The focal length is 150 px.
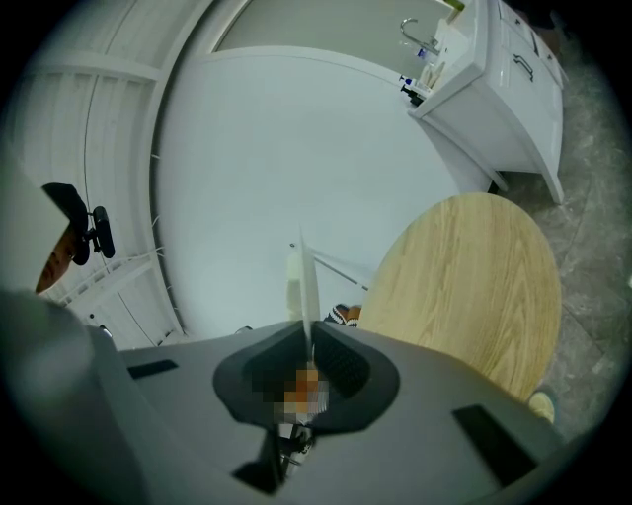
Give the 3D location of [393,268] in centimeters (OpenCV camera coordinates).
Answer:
(25.8, 6.2, 46.4)

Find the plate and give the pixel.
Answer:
[305, 281]

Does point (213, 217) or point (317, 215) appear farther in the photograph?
point (213, 217)

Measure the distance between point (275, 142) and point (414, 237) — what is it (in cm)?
82.3

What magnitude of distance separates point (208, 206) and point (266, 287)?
766 mm

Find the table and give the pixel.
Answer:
[464, 286]

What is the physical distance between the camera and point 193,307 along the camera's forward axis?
1.577 m

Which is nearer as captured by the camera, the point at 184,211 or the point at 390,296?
the point at 390,296

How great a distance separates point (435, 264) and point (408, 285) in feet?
0.315

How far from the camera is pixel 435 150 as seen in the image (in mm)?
571

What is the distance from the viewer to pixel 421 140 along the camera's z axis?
22.48 inches

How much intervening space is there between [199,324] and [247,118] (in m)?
2.562

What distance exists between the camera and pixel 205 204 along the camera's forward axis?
36.81 inches

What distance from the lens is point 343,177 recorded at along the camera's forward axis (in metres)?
0.734

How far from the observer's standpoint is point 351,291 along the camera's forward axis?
1022 millimetres

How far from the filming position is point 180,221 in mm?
1048

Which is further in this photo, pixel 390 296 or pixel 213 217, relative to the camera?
pixel 213 217

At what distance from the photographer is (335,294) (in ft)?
3.455

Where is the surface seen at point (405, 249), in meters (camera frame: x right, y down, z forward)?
(0.286, -0.004, 0.437)
